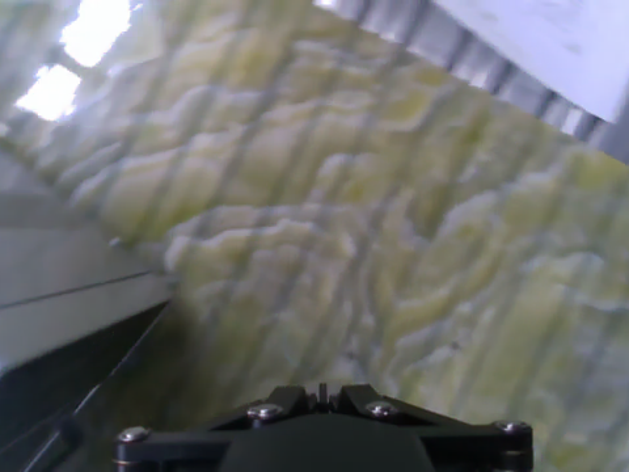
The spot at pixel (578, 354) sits 0.461 metres from the camera.
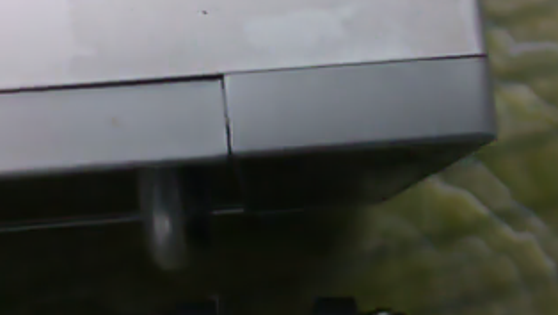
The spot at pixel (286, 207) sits 0.468 metres from the camera.
